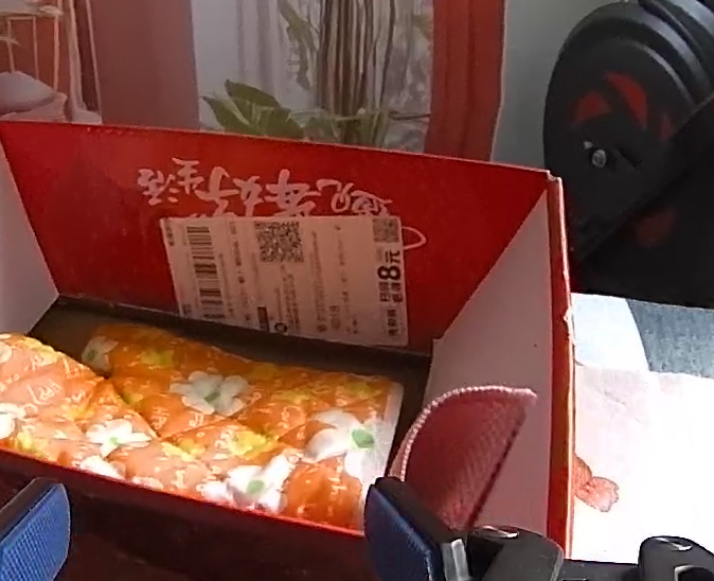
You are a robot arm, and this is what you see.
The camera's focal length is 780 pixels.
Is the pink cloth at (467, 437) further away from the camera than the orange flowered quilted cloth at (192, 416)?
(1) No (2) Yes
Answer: 1
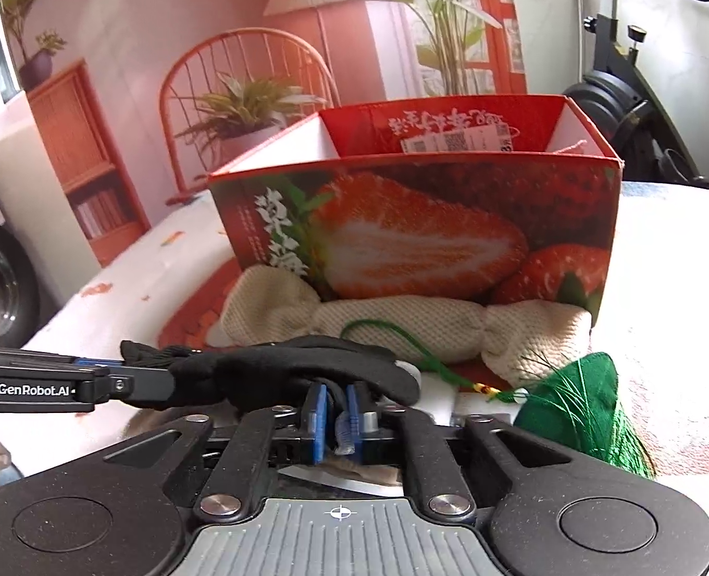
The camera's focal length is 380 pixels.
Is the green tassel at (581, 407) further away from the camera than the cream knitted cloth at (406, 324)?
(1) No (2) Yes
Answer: 1
